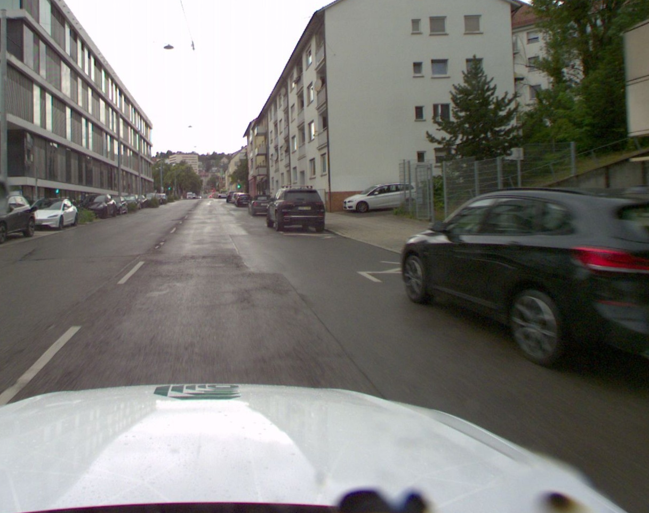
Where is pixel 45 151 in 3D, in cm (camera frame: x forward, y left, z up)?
(3318, 1999, 725)

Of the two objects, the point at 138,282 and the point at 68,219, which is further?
the point at 68,219

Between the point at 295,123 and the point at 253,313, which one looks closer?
the point at 253,313

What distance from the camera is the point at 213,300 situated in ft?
26.0

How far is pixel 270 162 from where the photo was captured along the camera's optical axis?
64.2 meters

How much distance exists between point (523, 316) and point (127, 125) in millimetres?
73290

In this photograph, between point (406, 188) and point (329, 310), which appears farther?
point (406, 188)

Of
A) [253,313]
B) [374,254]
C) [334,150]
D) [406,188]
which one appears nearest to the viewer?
[253,313]

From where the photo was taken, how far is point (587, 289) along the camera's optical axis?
487 centimetres

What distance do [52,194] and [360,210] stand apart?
22.7m

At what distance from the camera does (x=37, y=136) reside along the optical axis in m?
31.5

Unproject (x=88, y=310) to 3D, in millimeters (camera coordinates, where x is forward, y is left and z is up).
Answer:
(6955, 3349, -800)

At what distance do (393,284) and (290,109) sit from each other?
40382 millimetres

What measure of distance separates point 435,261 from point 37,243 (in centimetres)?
1518

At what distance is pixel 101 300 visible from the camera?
7.64m

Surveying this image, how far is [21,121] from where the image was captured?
27.8m

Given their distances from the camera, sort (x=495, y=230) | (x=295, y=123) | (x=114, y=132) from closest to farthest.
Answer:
1. (x=495, y=230)
2. (x=295, y=123)
3. (x=114, y=132)

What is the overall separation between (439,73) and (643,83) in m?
22.3

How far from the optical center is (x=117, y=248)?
49.6ft

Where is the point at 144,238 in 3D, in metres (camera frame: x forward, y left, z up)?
(18.23, 6.64, 0.56)

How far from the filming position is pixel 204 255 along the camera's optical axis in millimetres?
13530

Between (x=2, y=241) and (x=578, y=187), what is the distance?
1925cm

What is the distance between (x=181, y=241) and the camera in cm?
1739
